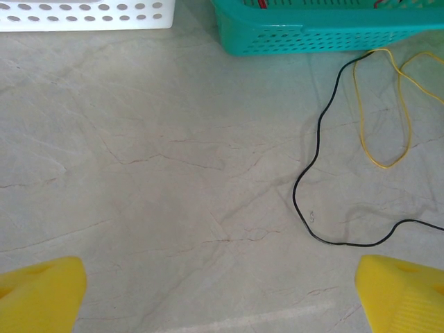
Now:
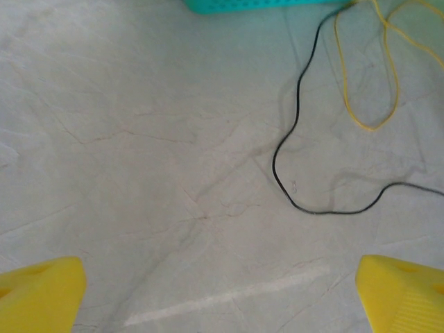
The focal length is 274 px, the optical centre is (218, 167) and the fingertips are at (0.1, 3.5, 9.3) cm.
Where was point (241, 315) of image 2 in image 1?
out of view
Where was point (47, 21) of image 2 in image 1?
[102, 55]
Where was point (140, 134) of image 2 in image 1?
[174, 159]
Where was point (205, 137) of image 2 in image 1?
[232, 165]
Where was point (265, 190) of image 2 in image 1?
[285, 217]
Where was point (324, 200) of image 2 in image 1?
[339, 231]
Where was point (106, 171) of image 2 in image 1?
[141, 190]
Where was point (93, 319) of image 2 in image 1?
[117, 330]
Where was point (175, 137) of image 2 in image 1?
[205, 163]
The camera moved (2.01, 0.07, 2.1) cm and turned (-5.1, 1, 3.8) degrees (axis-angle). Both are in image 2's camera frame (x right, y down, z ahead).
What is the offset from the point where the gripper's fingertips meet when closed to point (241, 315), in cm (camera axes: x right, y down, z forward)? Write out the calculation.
In image 1: out of view, so can't triangulate
Depth by eye: about 24.0 cm
Right of the camera: about 2.1 cm
Down from the camera: about 13.1 cm
Offset = (right, down, depth) - fingertips = (2.1, 13.1, 24.0) - (0.1, 3.5, 9.3) = (2.0, 9.6, 14.7) cm
Is that point where the fingertips would close? no
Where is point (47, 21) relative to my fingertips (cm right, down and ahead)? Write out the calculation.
In image 1: (102, 55)
Lens distortion: small
Without the rotation = (102, 55) rotated by (5.1, -1, -3.8) degrees = (83, 33)
Parallax in x = 83 - 47 = 36 px
Pixels from centre = 83 - 218 = -135 px
Depth = (focal length * move right - pixels from centre * move ahead) / parallax = (274 * 2.01 - (-135) * 2.1) / 36 = (550.74 - (-283.5)) / 36 = 834.24 / 36 = 23.2 cm
Right of the camera: about -14.7 cm
Down from the camera: about -12.6 cm
Offset = (right, down, depth) - fingertips = (-14.7, -12.6, 23.2) - (0.1, 3.5, 9.3) = (-14.8, -16.1, 13.9) cm
Is that point where the fingertips would close? no
